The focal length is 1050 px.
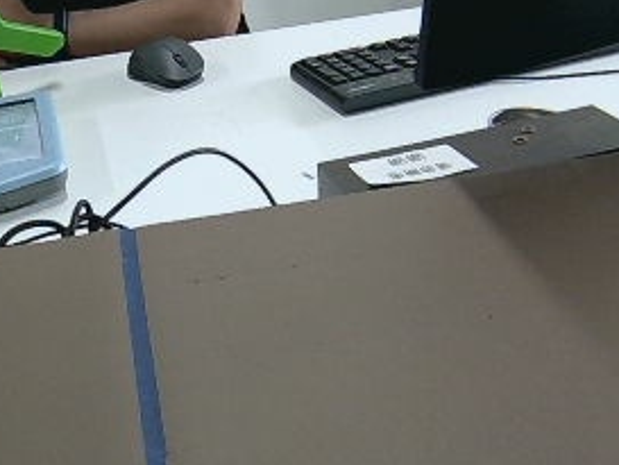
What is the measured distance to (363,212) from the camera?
0.645 metres

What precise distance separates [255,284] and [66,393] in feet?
0.427

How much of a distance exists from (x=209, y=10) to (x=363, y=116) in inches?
16.59

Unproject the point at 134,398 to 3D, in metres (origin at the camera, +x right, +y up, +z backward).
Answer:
(-0.082, -0.079, -0.489)

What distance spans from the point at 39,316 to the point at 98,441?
0.118 metres

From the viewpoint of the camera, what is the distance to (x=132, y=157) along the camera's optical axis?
996mm

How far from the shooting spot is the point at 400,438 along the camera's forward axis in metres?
0.457

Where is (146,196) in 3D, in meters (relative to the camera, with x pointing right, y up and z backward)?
(-0.144, 0.033, -0.924)

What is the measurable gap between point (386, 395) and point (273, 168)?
1.621 ft

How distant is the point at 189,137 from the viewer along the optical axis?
103.3 cm

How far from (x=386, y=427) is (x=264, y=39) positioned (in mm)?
892

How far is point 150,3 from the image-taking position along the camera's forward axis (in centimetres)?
138.5

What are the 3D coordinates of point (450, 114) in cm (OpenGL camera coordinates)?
(13.2, 11.2, -104.2)

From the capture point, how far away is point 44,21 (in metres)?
1.386

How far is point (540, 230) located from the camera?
617 millimetres

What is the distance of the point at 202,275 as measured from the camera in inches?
23.15

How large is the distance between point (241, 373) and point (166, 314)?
0.228 ft

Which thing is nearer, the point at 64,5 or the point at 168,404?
the point at 168,404

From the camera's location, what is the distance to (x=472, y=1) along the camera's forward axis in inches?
27.52
